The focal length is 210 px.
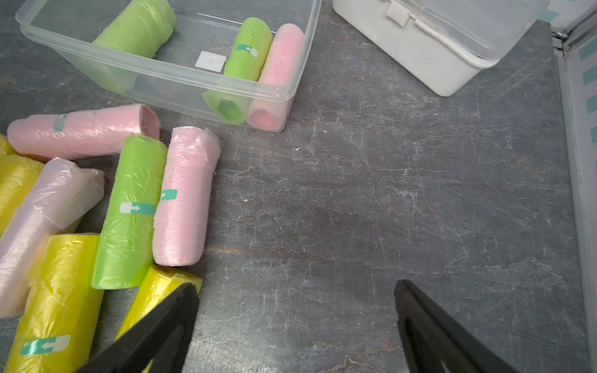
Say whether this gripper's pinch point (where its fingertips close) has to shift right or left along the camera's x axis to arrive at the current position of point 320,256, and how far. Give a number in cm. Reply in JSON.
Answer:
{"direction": "right", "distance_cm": 3.1}

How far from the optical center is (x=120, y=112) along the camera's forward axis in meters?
0.24

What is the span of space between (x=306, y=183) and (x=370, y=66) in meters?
0.22

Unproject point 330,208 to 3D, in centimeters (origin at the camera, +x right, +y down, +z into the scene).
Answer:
(4.7, 3.3, 26.7)

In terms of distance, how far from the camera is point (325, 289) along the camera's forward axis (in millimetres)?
239

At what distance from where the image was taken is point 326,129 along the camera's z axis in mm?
303

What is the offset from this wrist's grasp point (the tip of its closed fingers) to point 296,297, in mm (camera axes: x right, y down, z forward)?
(2, 71, 140)

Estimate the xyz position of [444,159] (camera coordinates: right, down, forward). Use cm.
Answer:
(21.5, -2.8, 29.9)

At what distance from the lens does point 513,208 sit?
11.10 inches

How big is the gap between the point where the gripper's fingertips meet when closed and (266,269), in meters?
0.16

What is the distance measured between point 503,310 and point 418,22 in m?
0.35

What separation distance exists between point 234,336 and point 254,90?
0.782 feet

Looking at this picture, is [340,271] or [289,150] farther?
[289,150]

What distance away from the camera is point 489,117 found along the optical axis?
12.83 inches

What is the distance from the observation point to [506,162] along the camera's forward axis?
0.995 feet

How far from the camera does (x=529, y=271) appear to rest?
0.846 ft

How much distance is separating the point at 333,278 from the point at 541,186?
324mm

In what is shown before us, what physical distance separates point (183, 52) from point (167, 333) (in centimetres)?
37.4

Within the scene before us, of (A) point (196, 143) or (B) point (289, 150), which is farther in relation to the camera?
(B) point (289, 150)

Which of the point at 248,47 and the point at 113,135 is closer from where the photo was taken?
the point at 113,135

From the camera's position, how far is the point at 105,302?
0.733 feet

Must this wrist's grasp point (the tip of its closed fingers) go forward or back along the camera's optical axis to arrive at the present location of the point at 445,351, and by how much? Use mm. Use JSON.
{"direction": "back", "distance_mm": 28}

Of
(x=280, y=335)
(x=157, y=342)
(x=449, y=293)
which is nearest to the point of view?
(x=157, y=342)

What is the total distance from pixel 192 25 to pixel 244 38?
0.14 m

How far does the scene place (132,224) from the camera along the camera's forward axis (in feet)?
0.67

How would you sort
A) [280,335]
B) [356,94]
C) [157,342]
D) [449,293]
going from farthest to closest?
1. [356,94]
2. [449,293]
3. [280,335]
4. [157,342]

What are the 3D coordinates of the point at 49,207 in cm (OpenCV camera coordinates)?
(-24.2, 2.5, 20.6)
